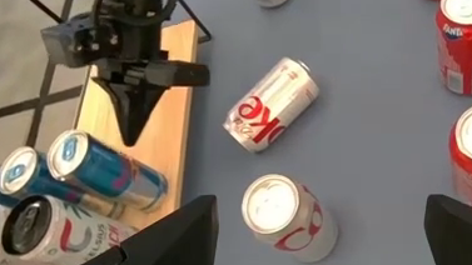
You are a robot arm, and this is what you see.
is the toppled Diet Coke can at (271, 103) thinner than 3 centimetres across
Nope
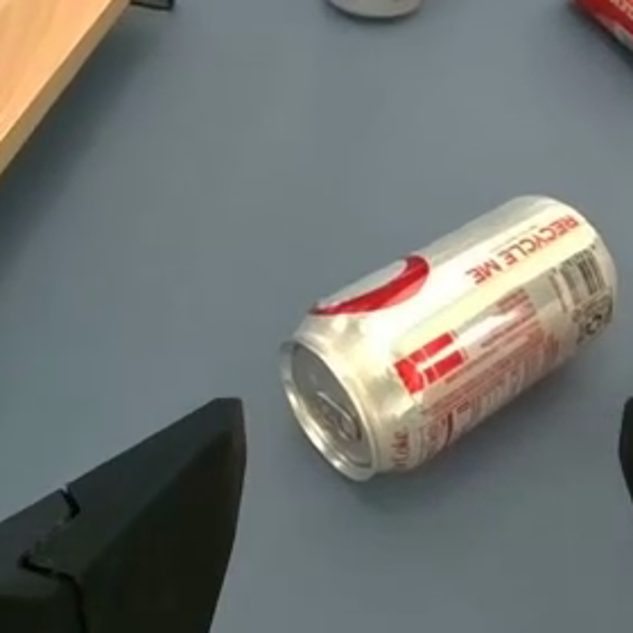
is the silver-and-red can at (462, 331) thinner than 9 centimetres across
Yep
